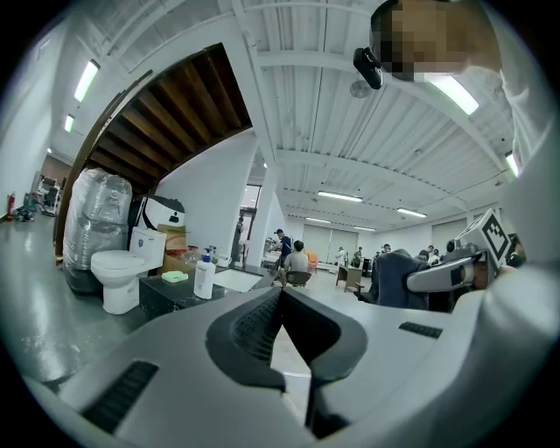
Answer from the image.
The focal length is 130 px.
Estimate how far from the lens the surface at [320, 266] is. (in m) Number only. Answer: 4.783
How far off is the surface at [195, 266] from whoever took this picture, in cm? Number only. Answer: 139.3
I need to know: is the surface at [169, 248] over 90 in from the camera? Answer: no
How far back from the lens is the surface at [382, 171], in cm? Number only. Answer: 216.6
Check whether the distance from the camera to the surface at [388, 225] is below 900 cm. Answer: yes
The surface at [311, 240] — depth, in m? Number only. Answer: 4.947
